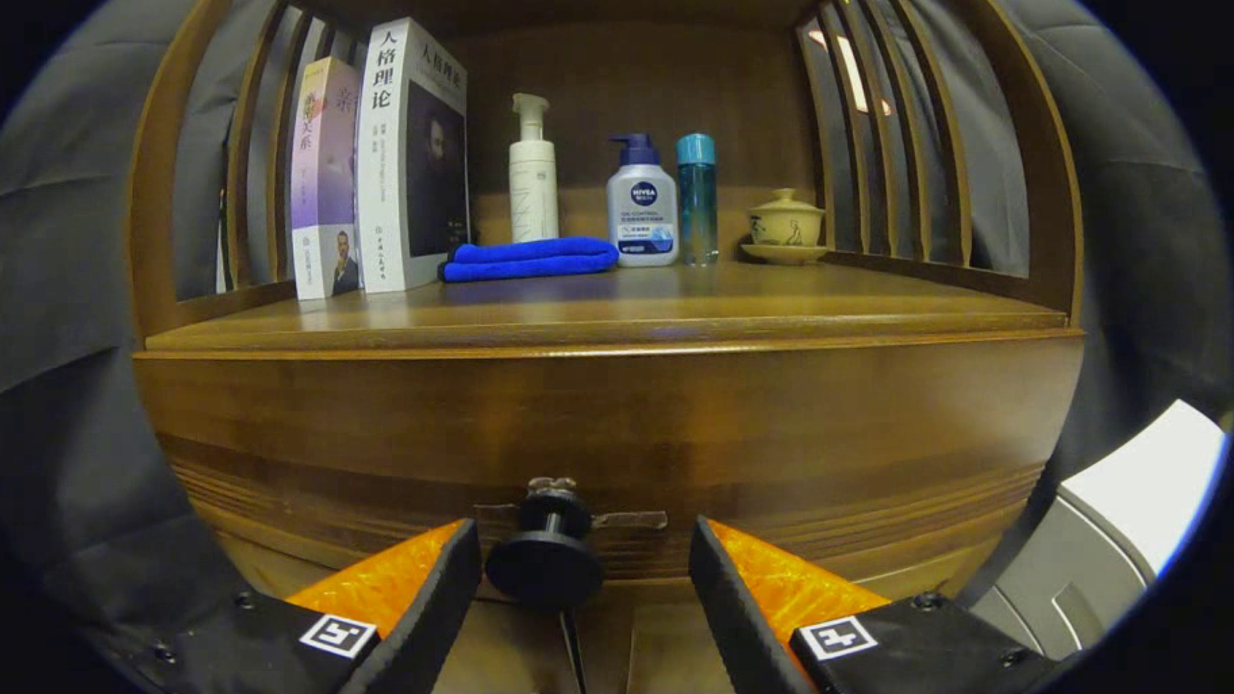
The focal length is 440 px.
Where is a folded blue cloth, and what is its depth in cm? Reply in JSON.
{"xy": [530, 257], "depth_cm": 32.9}
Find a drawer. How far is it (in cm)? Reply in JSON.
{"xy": [803, 444], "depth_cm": 15.0}
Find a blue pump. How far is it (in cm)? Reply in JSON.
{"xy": [642, 203], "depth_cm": 35.7}
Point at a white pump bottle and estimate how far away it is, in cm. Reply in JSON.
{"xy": [533, 180], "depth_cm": 36.0}
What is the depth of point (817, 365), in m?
0.142
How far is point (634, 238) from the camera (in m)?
0.369
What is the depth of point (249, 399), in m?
0.157
